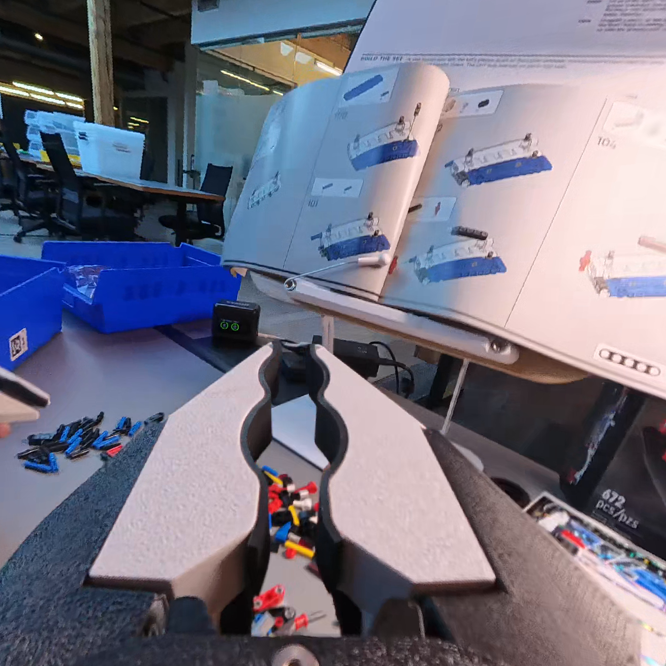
**Tell me how far into the scene pixel column 624, row 77 sits, measured from the camera.**
36.2 centimetres

**Tell me which of pixel column 476, row 7 and pixel column 71, row 521 is more distant from the lens.**
Pixel column 476, row 7

**I'd like the distance from the camera to pixel column 241, row 24.**
497.6 centimetres

